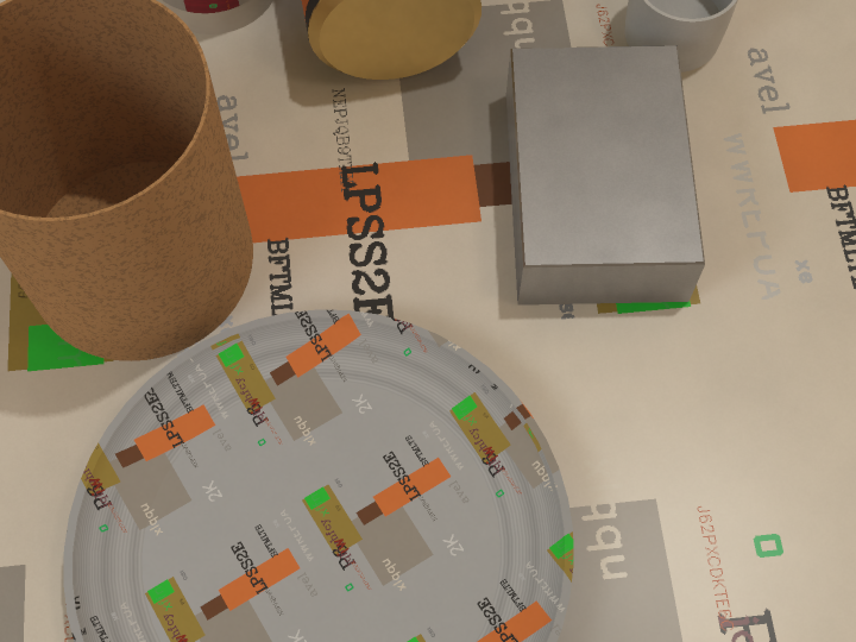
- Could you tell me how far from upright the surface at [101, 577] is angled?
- 67 degrees
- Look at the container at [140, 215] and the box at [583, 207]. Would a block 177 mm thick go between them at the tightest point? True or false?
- False
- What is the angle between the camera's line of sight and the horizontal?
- 66 degrees
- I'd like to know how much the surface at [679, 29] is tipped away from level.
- 90 degrees
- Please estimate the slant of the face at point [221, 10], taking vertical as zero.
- 1 degree
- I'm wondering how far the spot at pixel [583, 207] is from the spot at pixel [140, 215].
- 175 mm
